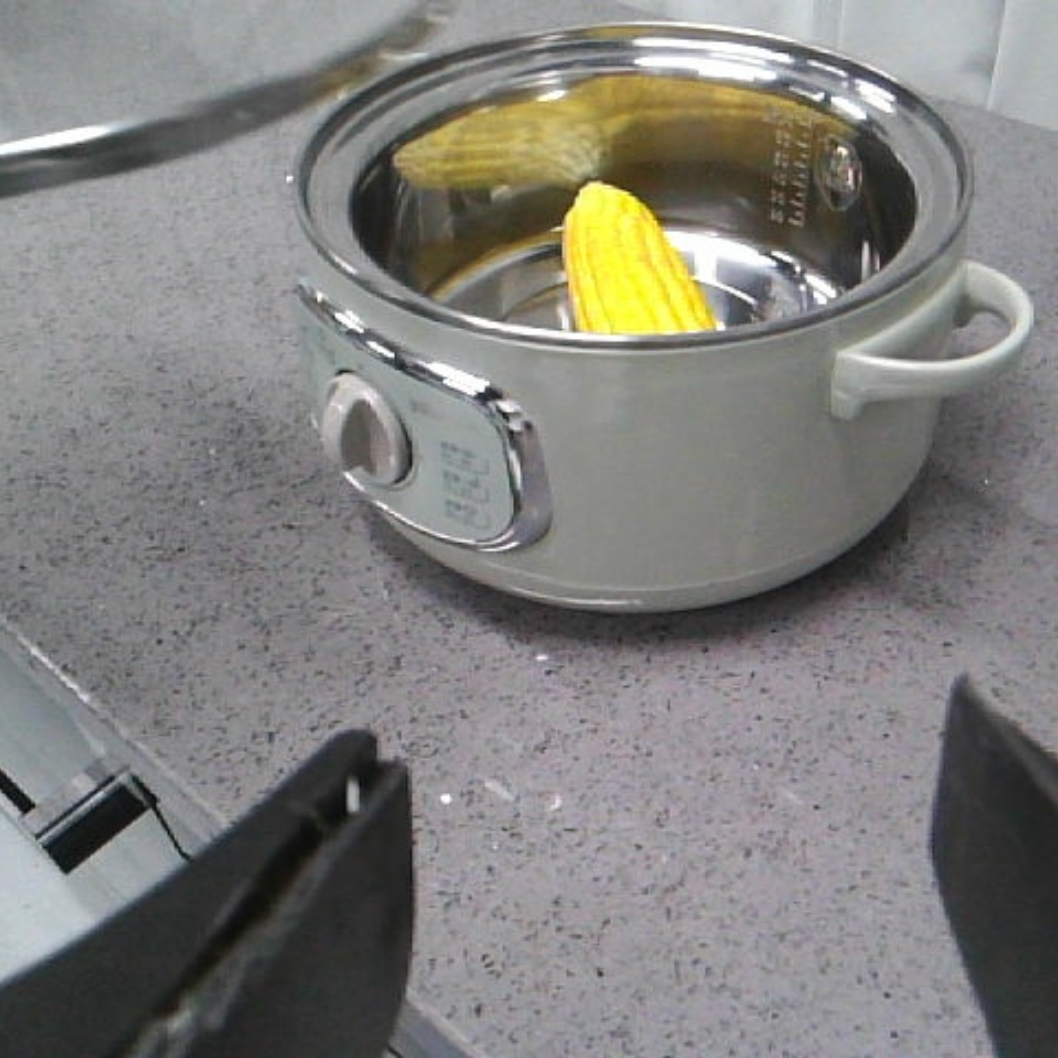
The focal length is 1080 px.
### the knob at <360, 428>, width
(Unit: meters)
0.036

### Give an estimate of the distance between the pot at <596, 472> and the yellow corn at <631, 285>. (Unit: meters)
0.101

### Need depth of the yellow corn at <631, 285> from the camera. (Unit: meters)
0.403

